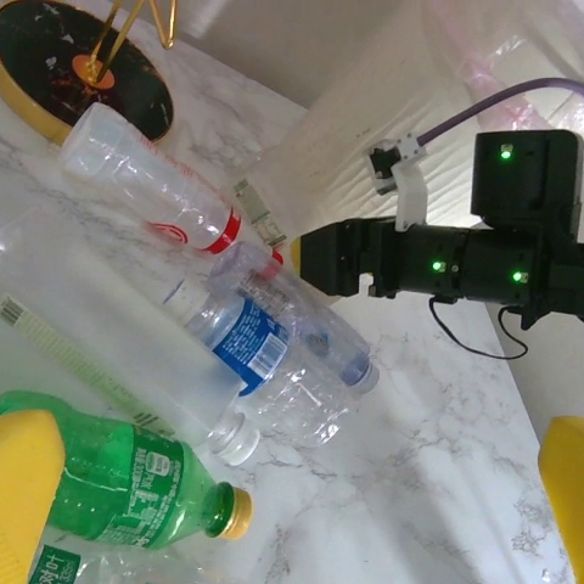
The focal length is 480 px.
Which way should a wrist camera swing, left or right, to re-center its view from the blue-labelled bottle near (274,353) to the green bottle near (128,481)?
left

Reading this image like a line of English text, which would you reach first, the blue-labelled bottle near (274,353) or the green bottle near (128,481)?
the green bottle

